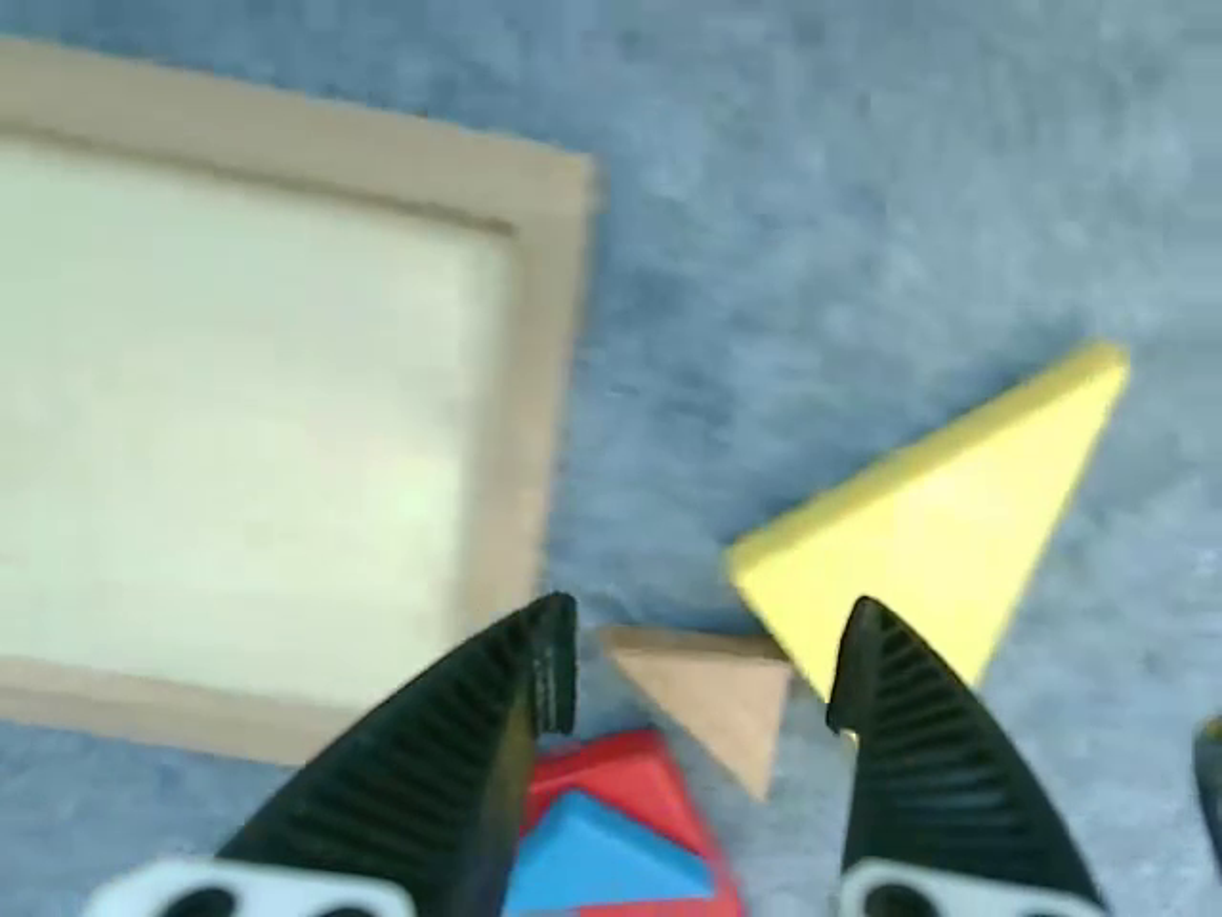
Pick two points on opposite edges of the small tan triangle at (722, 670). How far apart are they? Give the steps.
Real size: about 2.2 cm
Opposite edges: (675, 722), (757, 634)
Size in the image = sqrt((757 - 675)^2 + (722 - 634)^2) = 120 px
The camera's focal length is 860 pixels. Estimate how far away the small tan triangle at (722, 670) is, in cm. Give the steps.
Depth = focal length * real size / size in the image = 860 * 2.2 / 120 = 15.8 cm
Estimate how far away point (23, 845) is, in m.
0.191
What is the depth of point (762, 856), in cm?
18.7
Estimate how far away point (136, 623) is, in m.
0.158
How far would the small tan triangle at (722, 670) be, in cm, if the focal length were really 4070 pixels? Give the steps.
Depth = focal length * real size / size in the image = 4070 * 2.2 / 120 = 74.6 cm
